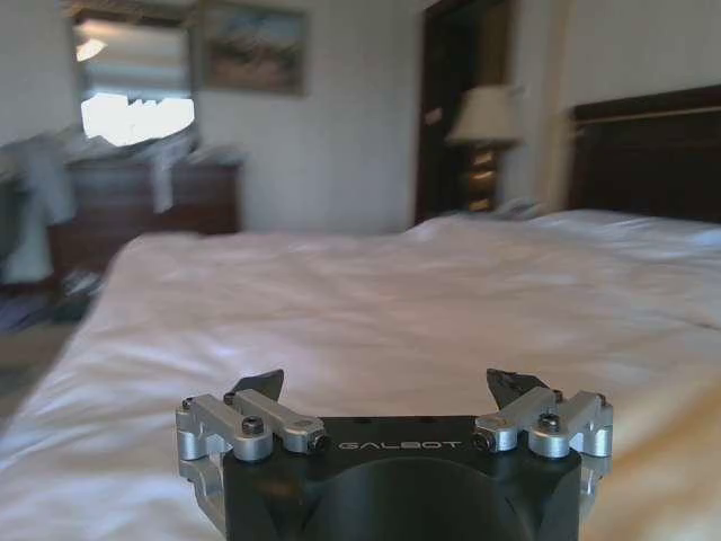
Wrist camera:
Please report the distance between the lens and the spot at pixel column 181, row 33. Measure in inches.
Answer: It's about 119.2 in away.
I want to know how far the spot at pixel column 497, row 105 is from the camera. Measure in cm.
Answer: It's 254.5 cm away.
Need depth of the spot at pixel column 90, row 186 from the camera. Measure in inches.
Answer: Roughly 104.1 in.
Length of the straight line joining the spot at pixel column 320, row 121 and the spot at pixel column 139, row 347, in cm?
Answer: Approximately 324.1 cm.
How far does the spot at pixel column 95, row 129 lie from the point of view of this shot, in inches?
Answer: Roughly 114.2 in.
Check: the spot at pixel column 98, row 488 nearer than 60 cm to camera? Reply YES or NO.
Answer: YES
